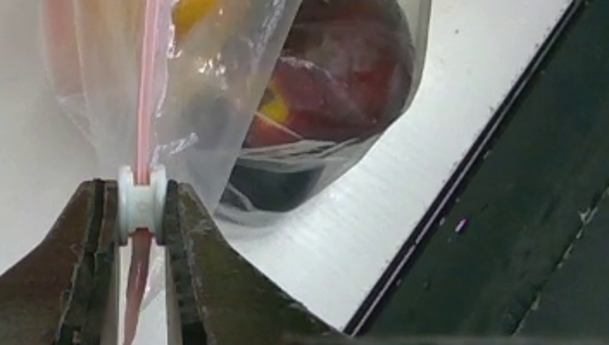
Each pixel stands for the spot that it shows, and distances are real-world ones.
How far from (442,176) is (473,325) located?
79mm

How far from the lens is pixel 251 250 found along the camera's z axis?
41.6 cm

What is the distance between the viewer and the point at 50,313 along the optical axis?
7.9 centimetres

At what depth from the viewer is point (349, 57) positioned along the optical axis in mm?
230

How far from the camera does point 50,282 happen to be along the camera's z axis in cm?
8.9

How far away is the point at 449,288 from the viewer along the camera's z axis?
42.8 centimetres

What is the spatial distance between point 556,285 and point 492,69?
0.120 meters

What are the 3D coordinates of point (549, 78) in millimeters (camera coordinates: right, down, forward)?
(134, -54, 450)

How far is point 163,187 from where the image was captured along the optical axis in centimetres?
14.4

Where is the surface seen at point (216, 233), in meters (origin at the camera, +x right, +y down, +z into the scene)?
(-0.013, 0.009, 0.110)

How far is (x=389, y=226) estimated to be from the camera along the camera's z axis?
0.428 meters

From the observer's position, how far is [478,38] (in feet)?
1.465

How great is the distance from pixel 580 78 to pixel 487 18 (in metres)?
0.060

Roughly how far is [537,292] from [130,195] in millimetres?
336

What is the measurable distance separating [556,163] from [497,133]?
0.034 metres

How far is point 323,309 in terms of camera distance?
41.8 cm

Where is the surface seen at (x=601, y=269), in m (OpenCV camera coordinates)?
(0.153, 0.050, 0.439)
